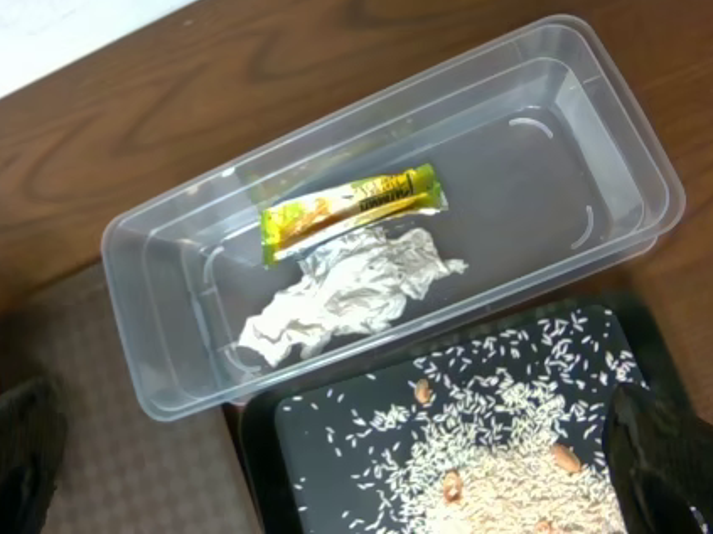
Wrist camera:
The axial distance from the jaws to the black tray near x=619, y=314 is 9.0 inches.
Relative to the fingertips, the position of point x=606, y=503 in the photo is lower.
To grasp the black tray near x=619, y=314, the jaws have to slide right.
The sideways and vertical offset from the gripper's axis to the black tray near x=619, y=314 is 7.4 inches right and 5.0 inches down.
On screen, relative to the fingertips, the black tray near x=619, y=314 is higher.
